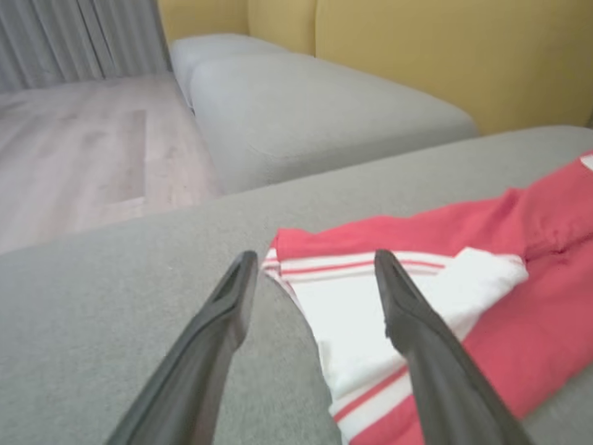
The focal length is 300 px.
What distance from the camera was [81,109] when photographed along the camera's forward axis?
6.730 ft

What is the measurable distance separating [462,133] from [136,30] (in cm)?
318.9

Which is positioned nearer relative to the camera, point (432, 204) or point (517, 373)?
point (517, 373)

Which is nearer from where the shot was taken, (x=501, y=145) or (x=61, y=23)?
(x=501, y=145)

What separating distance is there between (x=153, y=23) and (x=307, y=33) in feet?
6.868

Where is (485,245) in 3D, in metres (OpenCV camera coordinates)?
(0.137, 0.016, 0.209)

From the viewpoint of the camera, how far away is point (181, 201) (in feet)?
3.421

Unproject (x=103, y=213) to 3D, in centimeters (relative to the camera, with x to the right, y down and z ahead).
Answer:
(-63.0, -2.9, 101.0)

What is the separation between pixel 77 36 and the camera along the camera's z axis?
8.709 ft

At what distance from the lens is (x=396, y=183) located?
0.342 meters

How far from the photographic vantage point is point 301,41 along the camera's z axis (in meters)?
1.528

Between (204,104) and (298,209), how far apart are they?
2.685 ft

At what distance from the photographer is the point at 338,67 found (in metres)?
1.048

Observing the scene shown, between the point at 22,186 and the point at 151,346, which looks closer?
the point at 151,346

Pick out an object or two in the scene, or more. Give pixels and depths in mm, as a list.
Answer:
- garment (536, 296): 185 mm

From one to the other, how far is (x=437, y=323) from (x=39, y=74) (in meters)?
3.700

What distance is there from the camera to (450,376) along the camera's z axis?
0.058m

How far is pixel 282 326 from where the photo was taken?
0.194m
